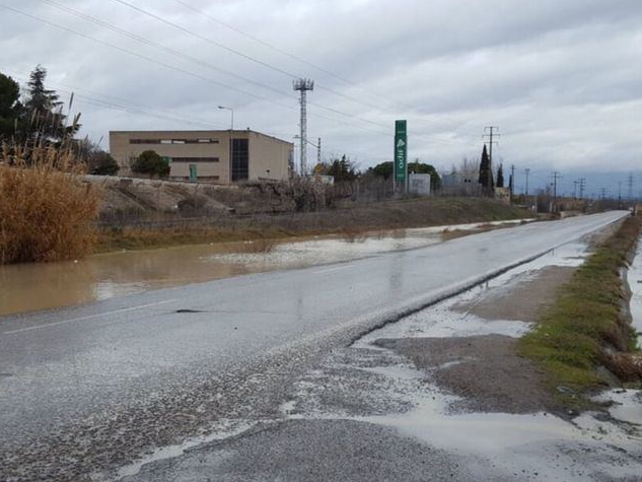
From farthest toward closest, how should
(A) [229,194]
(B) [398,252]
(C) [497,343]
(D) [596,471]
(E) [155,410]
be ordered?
(A) [229,194]
(B) [398,252]
(C) [497,343]
(E) [155,410]
(D) [596,471]

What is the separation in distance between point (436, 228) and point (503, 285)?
33040 mm

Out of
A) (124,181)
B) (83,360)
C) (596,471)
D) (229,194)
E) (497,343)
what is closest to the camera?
(596,471)

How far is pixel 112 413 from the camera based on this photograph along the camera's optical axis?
585 centimetres

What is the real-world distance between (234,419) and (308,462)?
3.64ft

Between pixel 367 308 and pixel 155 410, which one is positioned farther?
pixel 367 308

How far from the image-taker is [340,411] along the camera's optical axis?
605 cm

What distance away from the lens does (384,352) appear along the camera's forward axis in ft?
28.3

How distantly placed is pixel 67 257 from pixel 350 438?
55.6 feet

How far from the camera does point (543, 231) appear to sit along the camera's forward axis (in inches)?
1824

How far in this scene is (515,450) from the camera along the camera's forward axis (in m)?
5.21

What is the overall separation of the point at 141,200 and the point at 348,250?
18.8 meters

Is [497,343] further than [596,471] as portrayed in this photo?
Yes

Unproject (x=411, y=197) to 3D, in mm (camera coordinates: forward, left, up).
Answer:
(69507, -8866, 4286)

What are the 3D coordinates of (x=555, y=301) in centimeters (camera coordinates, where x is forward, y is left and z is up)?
(1329, -439, -114)

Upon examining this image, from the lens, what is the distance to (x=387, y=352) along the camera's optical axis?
863 centimetres

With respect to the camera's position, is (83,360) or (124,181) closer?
(83,360)

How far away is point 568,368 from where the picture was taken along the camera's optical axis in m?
7.82

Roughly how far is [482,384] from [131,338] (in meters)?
4.55

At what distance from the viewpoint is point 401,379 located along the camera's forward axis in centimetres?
733

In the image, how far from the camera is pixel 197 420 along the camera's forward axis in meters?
5.71

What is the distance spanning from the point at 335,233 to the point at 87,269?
67.4ft

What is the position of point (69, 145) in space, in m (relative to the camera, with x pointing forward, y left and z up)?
(21.50, 7.68, 2.91)
